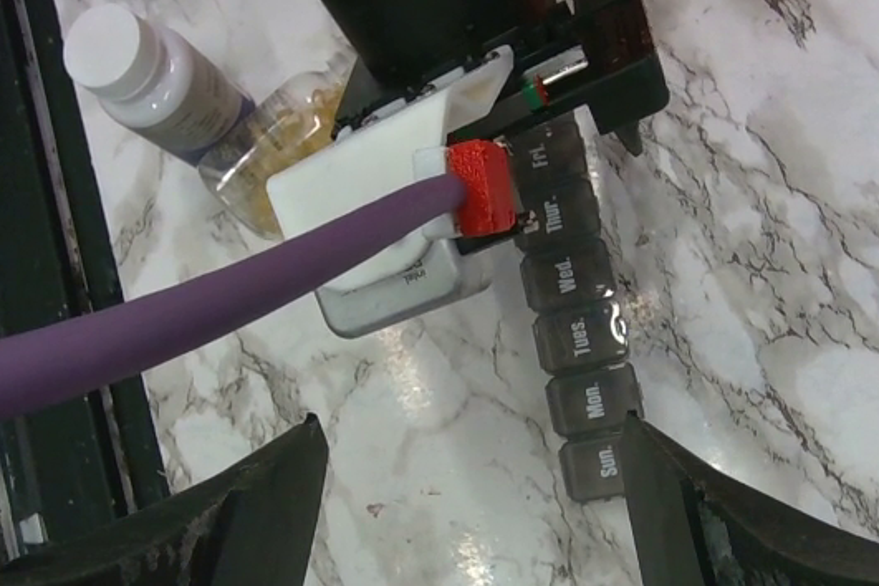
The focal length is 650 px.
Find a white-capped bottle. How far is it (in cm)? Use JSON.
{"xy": [153, 81], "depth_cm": 28.4}
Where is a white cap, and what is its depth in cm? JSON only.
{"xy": [113, 52], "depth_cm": 27.4}
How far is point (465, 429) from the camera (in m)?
0.315
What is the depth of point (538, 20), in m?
0.187
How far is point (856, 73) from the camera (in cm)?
29.6
